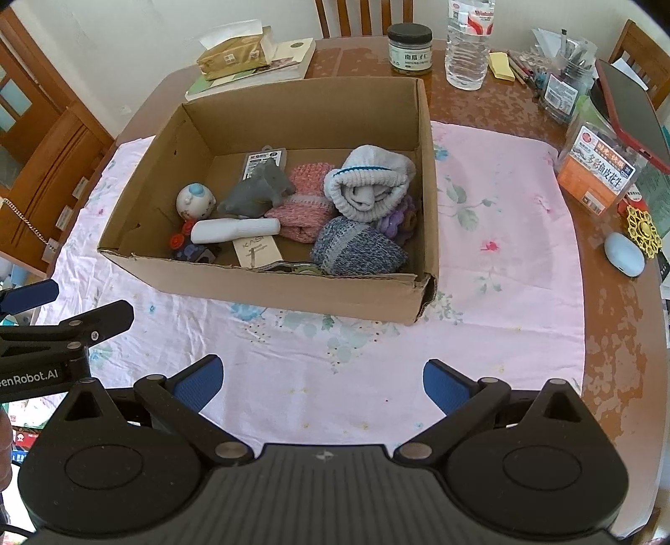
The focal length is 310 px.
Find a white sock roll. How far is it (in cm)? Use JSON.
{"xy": [371, 183], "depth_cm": 25.1}
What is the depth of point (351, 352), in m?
0.272
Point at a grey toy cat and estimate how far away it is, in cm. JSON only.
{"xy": [254, 191], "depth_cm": 28.8}
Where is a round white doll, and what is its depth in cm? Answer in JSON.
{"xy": [196, 202], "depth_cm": 32.2}
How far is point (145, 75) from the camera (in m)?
1.230
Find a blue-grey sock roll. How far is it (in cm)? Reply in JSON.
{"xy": [359, 248], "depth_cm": 26.2}
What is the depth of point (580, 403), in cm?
6.2
